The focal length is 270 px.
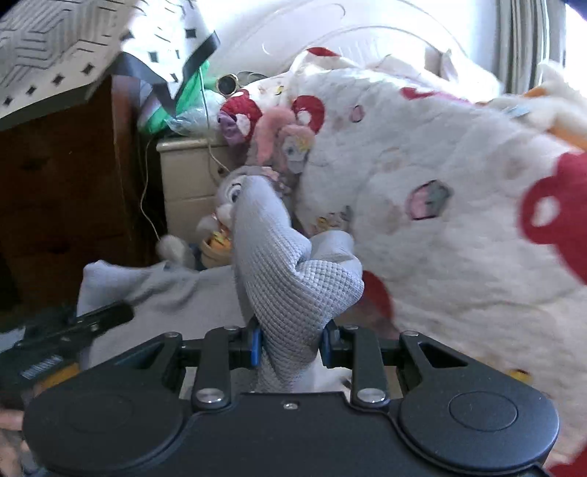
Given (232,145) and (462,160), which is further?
(232,145)

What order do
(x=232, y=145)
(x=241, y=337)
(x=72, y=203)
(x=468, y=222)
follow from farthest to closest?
(x=232, y=145) > (x=72, y=203) > (x=468, y=222) > (x=241, y=337)

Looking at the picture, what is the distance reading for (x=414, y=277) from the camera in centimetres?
39.3

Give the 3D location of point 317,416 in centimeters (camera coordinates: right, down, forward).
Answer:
(0.6, 3.6, 5.2)

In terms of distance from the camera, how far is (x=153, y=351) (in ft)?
0.248

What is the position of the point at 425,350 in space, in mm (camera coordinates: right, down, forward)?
(45, 33, 79)

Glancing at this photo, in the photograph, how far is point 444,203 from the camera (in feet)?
1.127

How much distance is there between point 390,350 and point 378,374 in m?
0.022

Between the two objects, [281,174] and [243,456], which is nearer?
[243,456]

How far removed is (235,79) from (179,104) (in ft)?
0.811

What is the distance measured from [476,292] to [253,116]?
676 mm

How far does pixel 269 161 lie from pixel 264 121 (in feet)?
0.358

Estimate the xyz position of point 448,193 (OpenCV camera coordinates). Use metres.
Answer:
(0.230, -0.086, 0.338)

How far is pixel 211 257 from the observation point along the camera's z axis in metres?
0.634

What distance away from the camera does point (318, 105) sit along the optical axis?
2.061ft

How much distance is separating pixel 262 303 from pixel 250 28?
1.099 m

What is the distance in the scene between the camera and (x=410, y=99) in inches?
15.63

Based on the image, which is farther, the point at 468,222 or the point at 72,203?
the point at 72,203

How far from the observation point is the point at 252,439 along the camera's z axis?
0.145ft

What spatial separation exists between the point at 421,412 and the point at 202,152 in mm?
771

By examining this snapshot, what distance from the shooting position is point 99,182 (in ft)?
1.340

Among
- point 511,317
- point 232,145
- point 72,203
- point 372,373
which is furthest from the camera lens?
point 232,145

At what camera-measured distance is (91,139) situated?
36.0 centimetres
